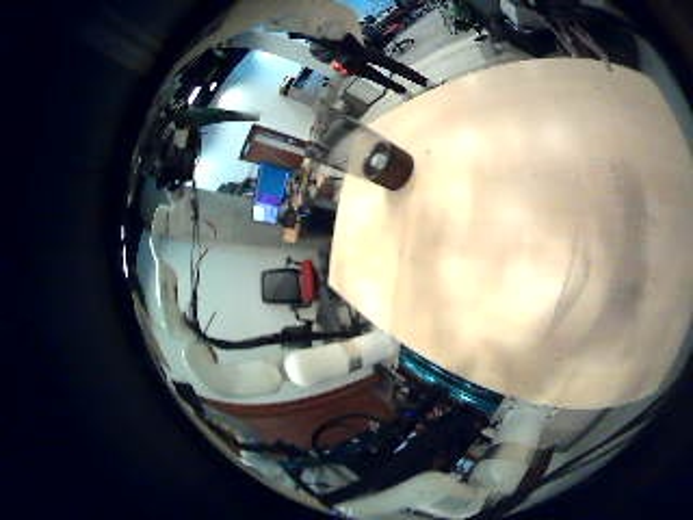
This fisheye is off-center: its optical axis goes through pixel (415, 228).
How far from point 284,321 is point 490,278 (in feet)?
7.48

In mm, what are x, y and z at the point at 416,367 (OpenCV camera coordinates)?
(4, 408, 387)

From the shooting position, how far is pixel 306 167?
1.16 meters

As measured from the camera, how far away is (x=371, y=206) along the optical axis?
1.712 feet

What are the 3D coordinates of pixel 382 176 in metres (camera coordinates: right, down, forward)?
(-0.080, -0.126, 0.376)

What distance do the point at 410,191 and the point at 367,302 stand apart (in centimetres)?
36.2

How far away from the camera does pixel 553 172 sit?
0.21 metres

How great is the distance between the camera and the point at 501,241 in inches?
10.26

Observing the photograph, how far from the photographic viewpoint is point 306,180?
1.15 meters

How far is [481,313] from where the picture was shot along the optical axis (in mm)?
261

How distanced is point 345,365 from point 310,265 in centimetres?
166.3

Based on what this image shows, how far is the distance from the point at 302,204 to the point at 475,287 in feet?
4.50

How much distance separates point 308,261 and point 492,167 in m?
2.02

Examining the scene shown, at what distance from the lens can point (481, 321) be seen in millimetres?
258

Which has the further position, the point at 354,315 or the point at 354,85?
the point at 354,85

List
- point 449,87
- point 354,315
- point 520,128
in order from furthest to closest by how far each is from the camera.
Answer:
1. point 354,315
2. point 449,87
3. point 520,128

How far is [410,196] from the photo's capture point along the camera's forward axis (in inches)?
16.29

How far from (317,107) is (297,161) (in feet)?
4.35

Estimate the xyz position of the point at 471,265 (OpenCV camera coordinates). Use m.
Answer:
(0.103, 0.068, 0.290)

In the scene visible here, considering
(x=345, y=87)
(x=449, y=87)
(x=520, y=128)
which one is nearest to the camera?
(x=520, y=128)

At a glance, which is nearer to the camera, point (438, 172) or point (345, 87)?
point (438, 172)

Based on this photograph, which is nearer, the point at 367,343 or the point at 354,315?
the point at 367,343

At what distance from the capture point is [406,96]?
164.7 centimetres
